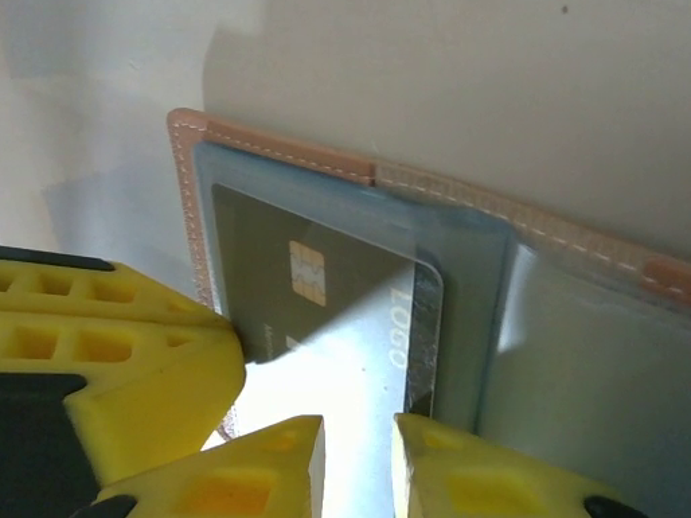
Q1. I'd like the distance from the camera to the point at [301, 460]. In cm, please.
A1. Roughly 7.3 centimeters.

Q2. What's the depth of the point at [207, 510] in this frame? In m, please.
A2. The camera is 0.073 meters from the point at [207, 510].

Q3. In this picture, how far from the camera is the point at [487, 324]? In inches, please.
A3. Estimated at 3.1 inches.

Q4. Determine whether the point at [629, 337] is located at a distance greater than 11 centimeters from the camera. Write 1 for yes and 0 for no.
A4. 0

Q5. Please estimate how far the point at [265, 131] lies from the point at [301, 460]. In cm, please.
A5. About 6.5 centimeters apart.

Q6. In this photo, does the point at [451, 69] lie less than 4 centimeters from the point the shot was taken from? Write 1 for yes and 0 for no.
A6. 0

